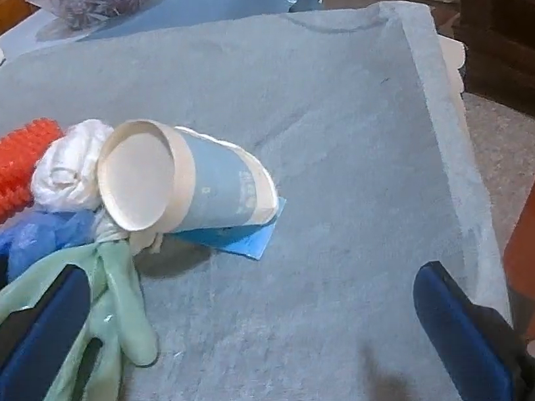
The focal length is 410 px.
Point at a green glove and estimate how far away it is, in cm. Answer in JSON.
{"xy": [118, 321], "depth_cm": 15.8}
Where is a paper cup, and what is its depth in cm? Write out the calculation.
Pixel: (165, 178)
Opposite edges: (187, 128), (187, 230)
Apparent span = 230 - 128 = 102 px
Actual span ≈ 4.5 cm
Depth = focal length * actual span / apparent span = 410 * 4.5 / 102 = 18.1 cm
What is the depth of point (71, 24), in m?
0.612
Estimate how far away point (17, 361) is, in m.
0.063
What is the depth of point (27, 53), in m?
0.538
